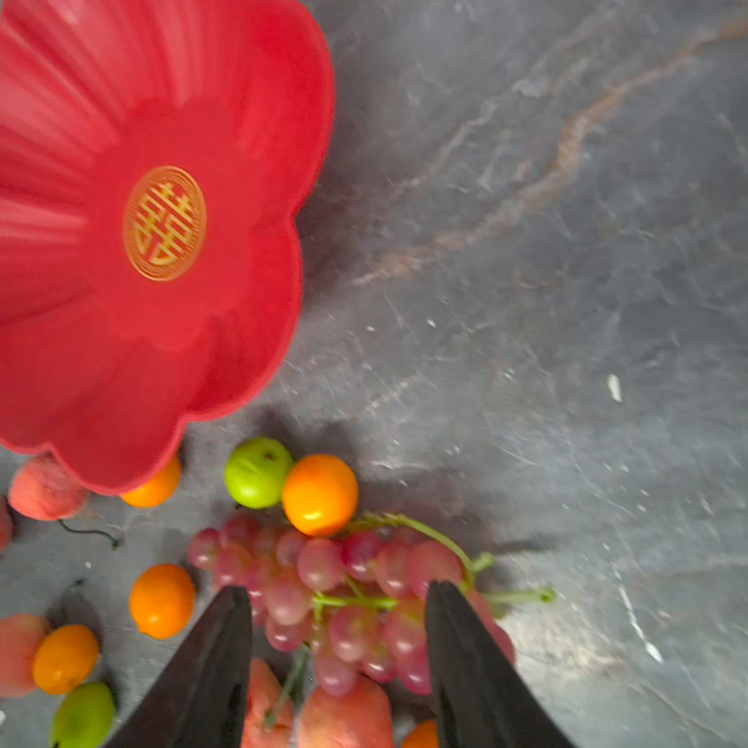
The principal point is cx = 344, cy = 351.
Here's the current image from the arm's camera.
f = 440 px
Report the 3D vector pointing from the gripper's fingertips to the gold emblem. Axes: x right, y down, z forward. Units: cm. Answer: (-9.5, -12.8, 15.1)
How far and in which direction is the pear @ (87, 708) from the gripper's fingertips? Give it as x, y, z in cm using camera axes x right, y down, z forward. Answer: (-14.0, 13.7, 15.2)
